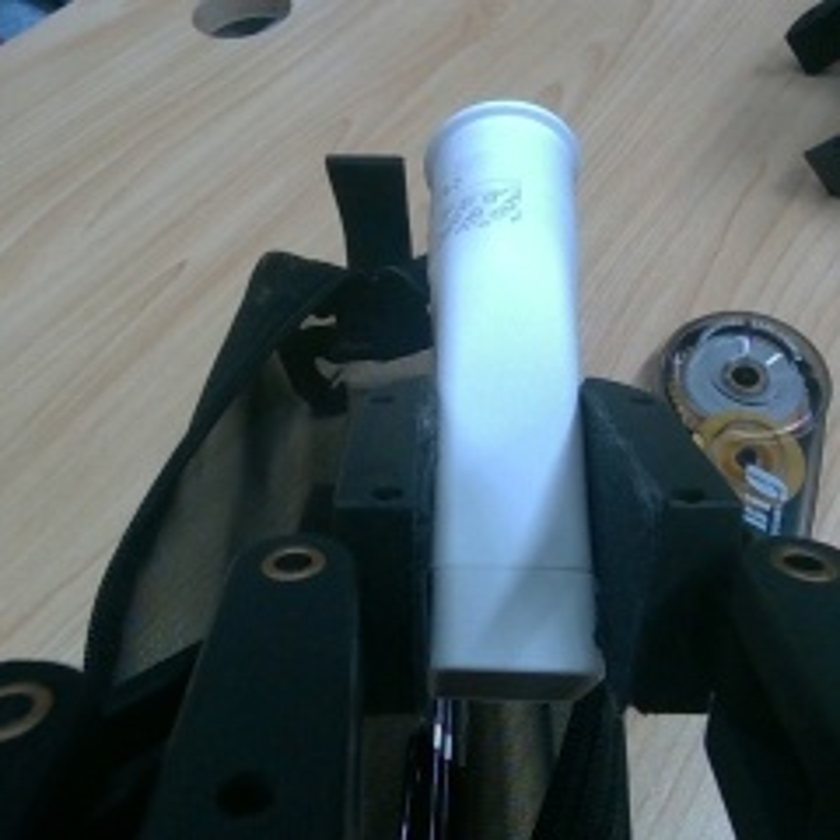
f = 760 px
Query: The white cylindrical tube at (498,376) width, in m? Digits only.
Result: 0.019
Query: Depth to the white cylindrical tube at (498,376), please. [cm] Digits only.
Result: 10.7
